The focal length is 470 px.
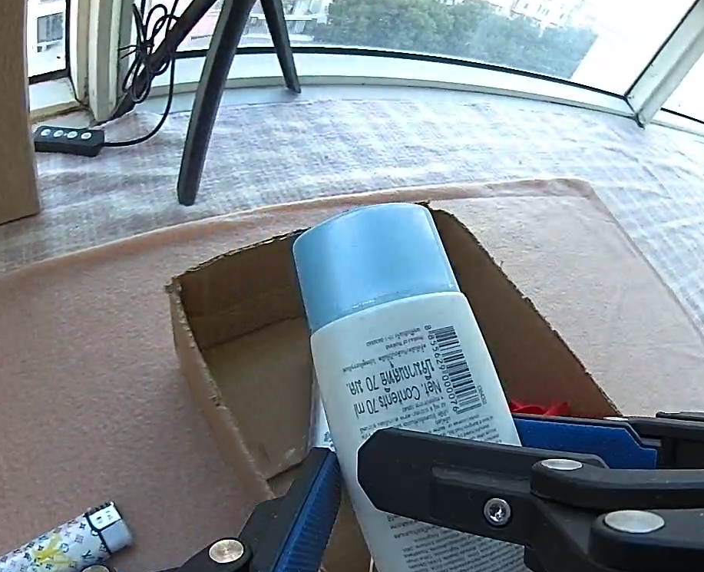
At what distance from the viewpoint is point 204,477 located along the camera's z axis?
0.21 metres

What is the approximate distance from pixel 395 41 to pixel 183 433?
0.48 metres

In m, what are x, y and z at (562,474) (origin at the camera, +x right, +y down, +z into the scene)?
(0.031, 0.028, 0.062)

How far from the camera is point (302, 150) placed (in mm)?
388

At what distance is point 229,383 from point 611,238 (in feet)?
1.31

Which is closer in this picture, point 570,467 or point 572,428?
point 570,467

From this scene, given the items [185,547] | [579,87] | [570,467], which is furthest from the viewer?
[579,87]

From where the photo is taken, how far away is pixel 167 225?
300 millimetres

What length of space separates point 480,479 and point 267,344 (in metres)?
0.20

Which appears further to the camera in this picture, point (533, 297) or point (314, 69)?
point (314, 69)

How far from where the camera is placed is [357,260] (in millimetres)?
120

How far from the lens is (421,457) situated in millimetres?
88

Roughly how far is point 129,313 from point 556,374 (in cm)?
24.5

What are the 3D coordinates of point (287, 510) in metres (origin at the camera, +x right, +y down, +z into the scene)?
(-0.015, 0.046, 0.090)

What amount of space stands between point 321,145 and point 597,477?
0.38m

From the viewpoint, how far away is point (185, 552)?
183 mm

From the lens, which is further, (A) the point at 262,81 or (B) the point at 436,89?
(B) the point at 436,89

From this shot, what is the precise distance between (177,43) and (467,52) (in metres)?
0.40

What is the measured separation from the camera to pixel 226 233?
0.30 m

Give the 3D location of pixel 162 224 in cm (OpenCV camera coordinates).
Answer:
(-12.9, -4.3, 29.9)

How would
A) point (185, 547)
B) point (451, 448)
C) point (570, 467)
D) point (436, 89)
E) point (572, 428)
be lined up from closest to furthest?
point (570, 467), point (451, 448), point (572, 428), point (185, 547), point (436, 89)

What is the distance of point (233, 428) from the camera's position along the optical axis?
163mm

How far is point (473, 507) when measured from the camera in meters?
0.07
